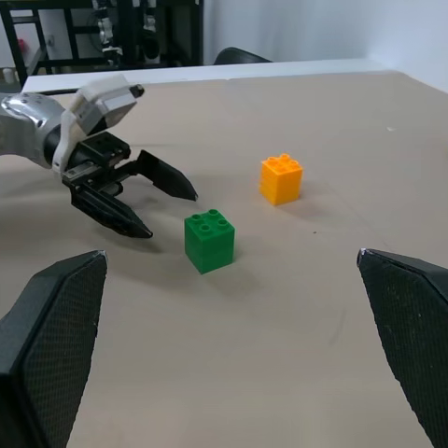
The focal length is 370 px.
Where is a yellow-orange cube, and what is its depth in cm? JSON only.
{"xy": [282, 172], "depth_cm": 37.0}
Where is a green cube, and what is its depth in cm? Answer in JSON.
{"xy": [209, 235], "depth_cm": 29.1}
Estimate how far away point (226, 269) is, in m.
0.305
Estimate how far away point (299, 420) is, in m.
0.203
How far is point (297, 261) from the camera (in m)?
0.312
